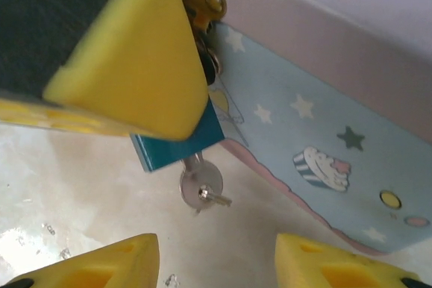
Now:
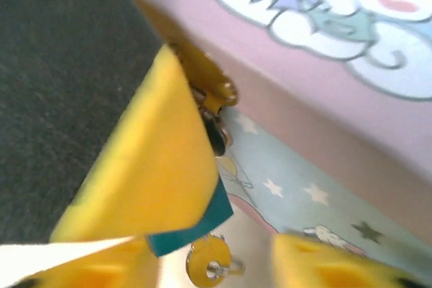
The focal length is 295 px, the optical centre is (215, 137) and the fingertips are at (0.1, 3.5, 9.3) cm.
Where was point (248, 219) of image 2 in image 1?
[240, 164]
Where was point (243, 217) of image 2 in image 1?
[236, 163]
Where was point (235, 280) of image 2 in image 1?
[223, 209]
